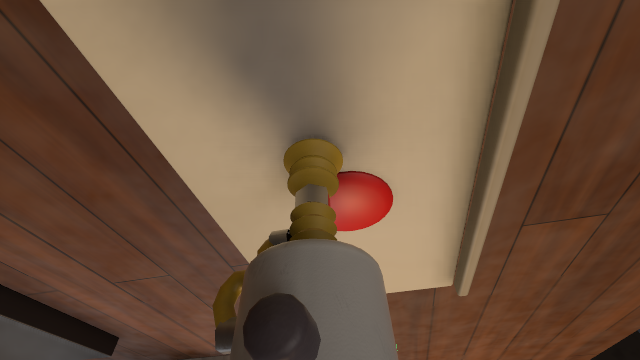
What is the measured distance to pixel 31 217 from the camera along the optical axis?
0.269m

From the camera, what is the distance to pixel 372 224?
15.1 cm

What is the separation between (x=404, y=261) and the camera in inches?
7.19

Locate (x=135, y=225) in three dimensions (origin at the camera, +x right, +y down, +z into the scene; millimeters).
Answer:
(-180, 44, 281)

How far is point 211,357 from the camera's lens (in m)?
0.591

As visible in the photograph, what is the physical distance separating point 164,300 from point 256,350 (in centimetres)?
43.4

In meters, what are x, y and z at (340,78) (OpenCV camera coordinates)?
(0.007, -0.034, 0.097)

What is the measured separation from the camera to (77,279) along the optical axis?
1.162 feet

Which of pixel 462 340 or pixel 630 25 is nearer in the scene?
pixel 630 25

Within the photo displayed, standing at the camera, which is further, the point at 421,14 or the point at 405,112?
the point at 405,112

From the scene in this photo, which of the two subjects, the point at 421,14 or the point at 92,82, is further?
the point at 92,82

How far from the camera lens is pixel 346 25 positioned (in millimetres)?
85

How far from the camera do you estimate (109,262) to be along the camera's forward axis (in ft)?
1.076

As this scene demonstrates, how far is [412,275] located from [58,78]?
0.257 meters

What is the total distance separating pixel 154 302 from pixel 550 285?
54.8 centimetres

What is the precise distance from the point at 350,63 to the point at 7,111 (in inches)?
9.39

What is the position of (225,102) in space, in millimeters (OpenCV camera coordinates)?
(-33, -27, 102)

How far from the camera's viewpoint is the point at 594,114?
0.203m

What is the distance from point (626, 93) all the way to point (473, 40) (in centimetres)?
18.8

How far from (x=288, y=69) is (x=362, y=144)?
41 millimetres

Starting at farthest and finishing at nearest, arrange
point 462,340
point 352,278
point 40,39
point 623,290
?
point 462,340 > point 623,290 > point 40,39 > point 352,278

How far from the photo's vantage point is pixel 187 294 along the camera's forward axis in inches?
15.35

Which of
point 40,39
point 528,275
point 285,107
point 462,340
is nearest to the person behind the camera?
point 285,107
